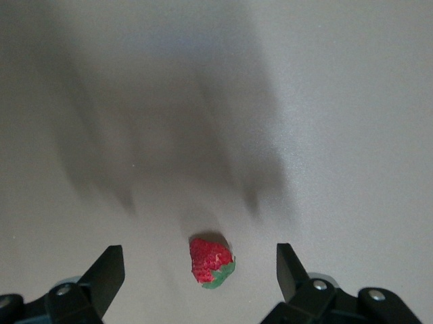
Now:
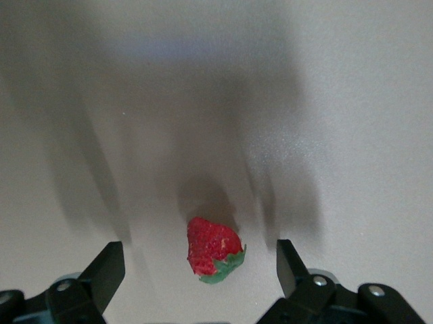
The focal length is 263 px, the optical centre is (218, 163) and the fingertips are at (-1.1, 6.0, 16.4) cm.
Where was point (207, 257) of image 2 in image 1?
[205, 269]
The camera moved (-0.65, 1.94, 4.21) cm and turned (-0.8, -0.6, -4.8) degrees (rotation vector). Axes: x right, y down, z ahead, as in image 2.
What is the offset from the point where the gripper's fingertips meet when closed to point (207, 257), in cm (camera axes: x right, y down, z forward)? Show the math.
Match in image 1: (205, 269)
Lens distortion: small
Corrected for the turn = (205, 269) rotated by (0.8, 0.6, 4.8) degrees = (199, 263)
Disparity in x = 199 - 207 = -8 px, too small to triangulate
Depth ≈ 12.9 cm
Right of the camera = (x - centre x) × depth / focal length = (207 - 218) × 12.9 / 263 = -0.5 cm
Down from the camera = (y - centre y) × depth / focal length = (257 - 163) × 12.9 / 263 = 4.6 cm
Offset = (right, down, depth) - fingertips = (-0.5, 4.6, 12.9) - (-1.1, 6.0, 16.4) = (0.6, -1.4, -3.5) cm
If I closed now, would that point be between the fingertips? maybe
